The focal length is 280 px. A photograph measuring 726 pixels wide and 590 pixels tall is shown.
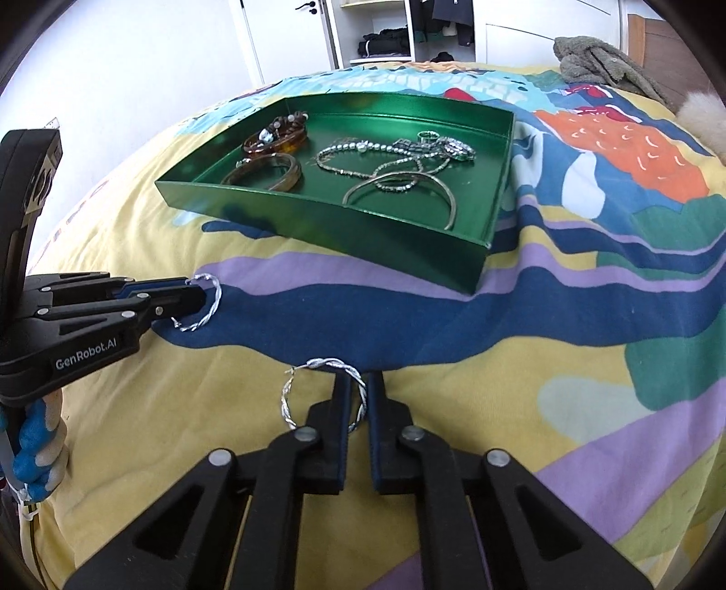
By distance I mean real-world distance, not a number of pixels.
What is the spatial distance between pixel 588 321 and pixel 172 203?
33.1 cm

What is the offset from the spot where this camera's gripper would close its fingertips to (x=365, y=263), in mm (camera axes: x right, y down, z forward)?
(2, -58, 12)

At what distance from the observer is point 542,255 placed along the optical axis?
10.9 centimetres

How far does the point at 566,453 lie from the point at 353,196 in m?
0.184

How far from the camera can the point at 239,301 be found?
0.138 m

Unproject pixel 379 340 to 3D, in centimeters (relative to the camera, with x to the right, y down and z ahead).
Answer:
(0.8, 1.5, 11.7)

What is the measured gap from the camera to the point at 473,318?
0.375ft

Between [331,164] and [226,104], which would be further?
[226,104]

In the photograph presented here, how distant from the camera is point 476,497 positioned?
0.060m

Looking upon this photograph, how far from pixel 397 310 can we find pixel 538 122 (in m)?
0.266

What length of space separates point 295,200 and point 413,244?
64 millimetres

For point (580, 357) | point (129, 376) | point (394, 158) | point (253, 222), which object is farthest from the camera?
point (394, 158)

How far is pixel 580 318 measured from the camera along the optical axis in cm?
9.2

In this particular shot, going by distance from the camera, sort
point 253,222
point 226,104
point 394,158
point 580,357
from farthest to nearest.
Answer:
point 226,104, point 394,158, point 253,222, point 580,357

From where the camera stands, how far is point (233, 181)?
21.3cm

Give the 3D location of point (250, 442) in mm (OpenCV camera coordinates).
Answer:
(-45, 57, 99)

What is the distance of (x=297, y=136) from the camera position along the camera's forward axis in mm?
238

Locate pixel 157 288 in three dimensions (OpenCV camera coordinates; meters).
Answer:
(-0.112, -0.009, 0.125)

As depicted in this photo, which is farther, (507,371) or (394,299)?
(394,299)

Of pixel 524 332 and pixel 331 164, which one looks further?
pixel 331 164

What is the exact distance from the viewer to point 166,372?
0.121 meters

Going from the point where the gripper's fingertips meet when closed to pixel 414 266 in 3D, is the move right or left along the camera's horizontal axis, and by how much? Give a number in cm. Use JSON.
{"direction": "right", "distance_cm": 2.5}

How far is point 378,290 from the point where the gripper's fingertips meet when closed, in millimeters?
44

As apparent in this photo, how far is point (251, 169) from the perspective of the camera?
22.0cm

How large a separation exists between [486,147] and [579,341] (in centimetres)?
19.9

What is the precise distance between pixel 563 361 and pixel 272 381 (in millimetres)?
121

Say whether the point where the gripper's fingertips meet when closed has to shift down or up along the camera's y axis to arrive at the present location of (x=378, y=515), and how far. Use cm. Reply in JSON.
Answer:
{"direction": "down", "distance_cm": 3.7}
